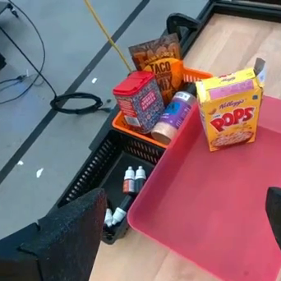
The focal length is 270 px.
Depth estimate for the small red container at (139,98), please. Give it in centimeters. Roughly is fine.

41 centimeters

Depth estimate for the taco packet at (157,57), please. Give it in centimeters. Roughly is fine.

42 centimeters

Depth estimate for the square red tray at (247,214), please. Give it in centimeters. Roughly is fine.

37 centimeters

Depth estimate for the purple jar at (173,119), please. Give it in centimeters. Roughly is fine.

42 centimeters

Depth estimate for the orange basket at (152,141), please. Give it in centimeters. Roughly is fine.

40 centimeters

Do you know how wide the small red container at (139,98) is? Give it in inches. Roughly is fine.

3 inches

